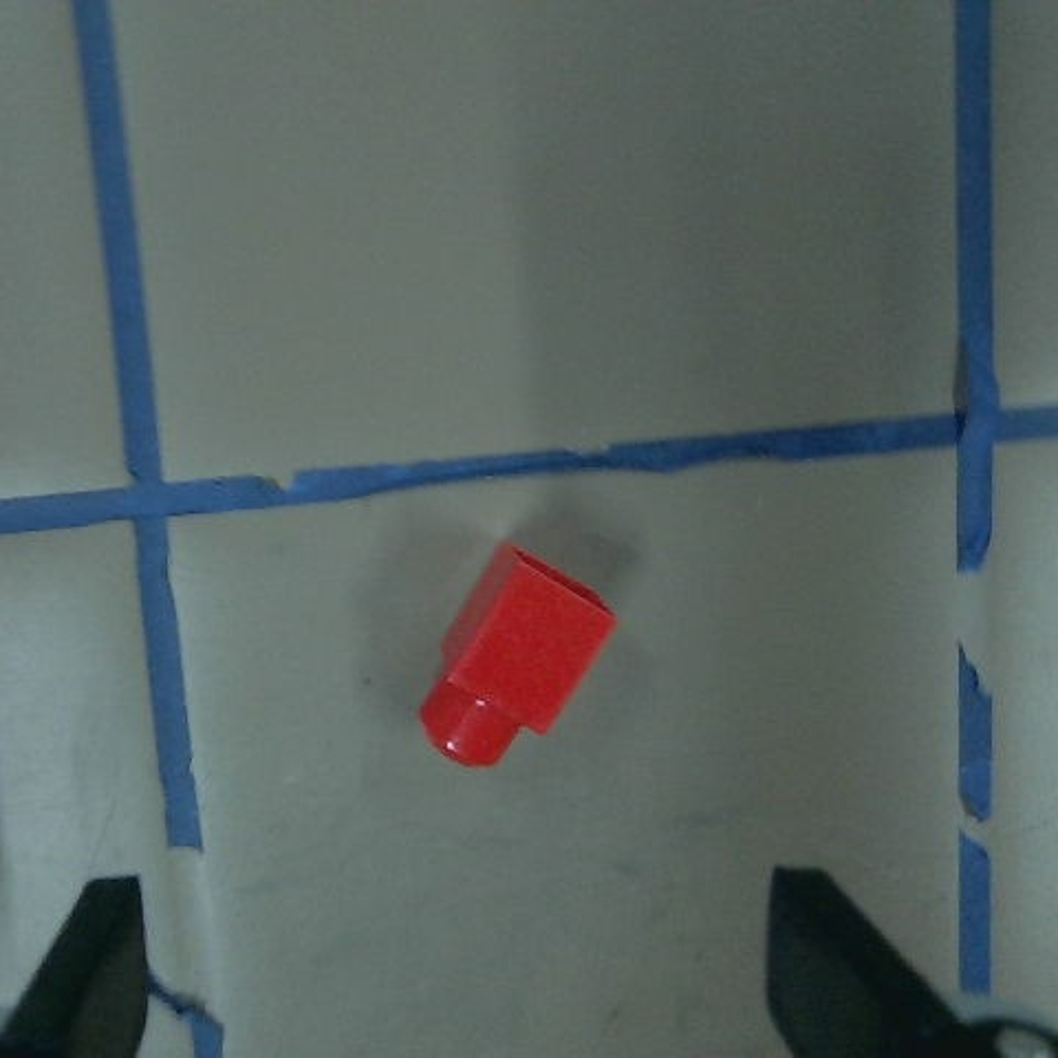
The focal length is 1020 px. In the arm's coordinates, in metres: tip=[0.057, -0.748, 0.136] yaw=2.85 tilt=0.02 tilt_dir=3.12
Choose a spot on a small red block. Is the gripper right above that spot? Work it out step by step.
Small red block: at (530, 633)
Going straight down, the gripper lands at: (409, 688)
Offset right in the picture ≈ 0.030 m
Offset up in the picture ≈ 0.022 m
Picture right, in the arm's axes = (cos(yaw), sin(yaw)) = (cos(2.85), sin(2.85)) = (-0.958, 0.287)
Picture up, in the arm's axes = (-sin(yaw), cos(yaw)) = (-0.287, -0.958)
Move = offset right × picture right + offset up × picture up = 0.030 × (-0.958, 0.287) + 0.022 × (-0.287, -0.958) = (-0.035, -0.012) m
New position = tip + move = (0.057, -0.748) + (-0.035, -0.012) = (0.022, -0.760) m
Distance to move = √((-0.035)² + (-0.012)²) = 0.037 m
Lined up (within 0.02 m)? 0.037 ≥ 0.02, so no
